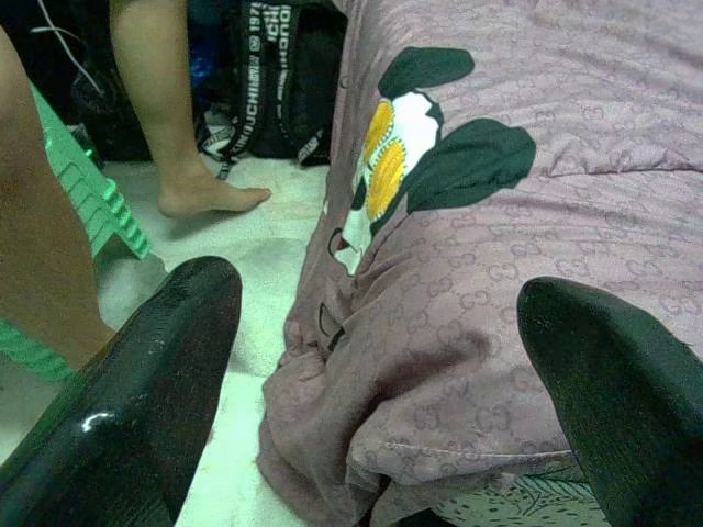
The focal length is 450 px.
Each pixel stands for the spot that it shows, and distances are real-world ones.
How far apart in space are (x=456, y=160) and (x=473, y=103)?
78 millimetres

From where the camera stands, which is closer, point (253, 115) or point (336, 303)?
point (336, 303)

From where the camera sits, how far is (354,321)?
1.091 feet

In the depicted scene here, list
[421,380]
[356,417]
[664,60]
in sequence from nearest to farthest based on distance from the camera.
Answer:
[421,380]
[356,417]
[664,60]

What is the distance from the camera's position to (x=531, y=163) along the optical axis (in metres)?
0.309

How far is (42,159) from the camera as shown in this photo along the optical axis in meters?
0.372

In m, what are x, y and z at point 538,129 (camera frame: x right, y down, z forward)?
(0.139, -0.101, 0.337)

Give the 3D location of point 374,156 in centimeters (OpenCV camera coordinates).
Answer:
(1.9, -10.4, 44.0)

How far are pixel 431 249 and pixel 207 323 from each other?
0.216 m

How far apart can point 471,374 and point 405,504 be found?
117mm

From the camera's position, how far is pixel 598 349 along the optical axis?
7.4 centimetres

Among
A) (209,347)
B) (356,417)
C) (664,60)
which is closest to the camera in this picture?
(209,347)

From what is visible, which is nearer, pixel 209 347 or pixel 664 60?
pixel 209 347

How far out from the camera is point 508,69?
0.417 m

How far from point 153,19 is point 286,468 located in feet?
2.189

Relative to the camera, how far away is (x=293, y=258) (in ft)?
2.849

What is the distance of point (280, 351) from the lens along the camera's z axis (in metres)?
0.745

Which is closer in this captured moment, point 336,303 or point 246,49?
point 336,303

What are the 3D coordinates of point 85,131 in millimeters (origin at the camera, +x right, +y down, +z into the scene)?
(-651, -316, 1072)

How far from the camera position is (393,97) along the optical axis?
1.475 feet

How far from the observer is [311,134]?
1.026 metres

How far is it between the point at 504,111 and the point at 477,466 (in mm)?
270

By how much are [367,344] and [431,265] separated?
0.226 ft
